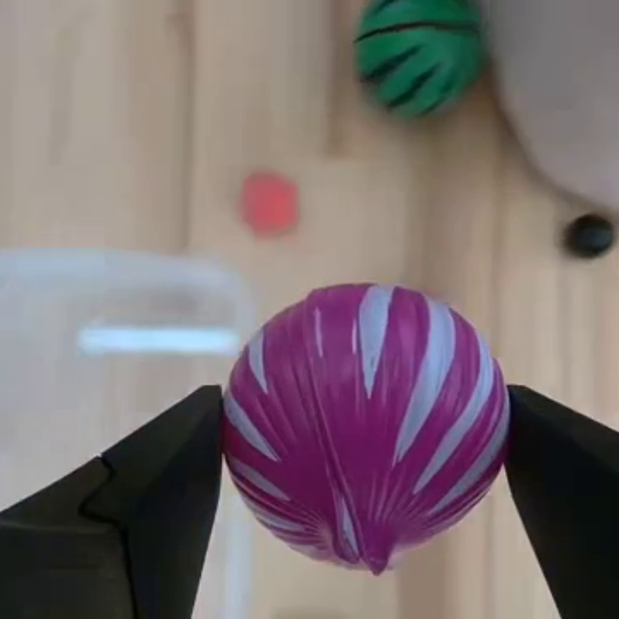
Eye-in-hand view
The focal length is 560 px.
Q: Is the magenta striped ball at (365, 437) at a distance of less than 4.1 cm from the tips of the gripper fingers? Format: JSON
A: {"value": true}
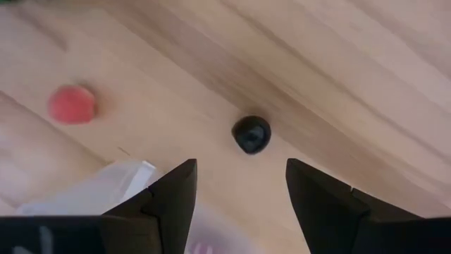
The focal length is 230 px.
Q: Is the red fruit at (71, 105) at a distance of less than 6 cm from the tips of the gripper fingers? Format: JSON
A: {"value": false}
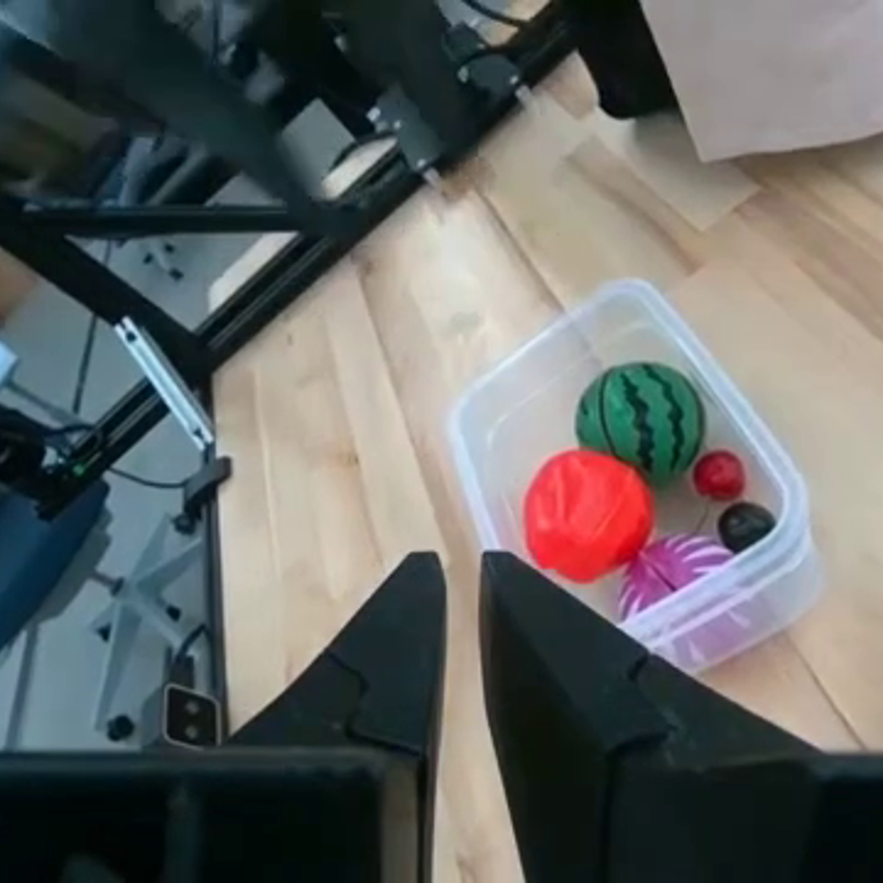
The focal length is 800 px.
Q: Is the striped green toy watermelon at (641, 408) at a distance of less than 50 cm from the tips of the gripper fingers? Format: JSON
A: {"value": true}
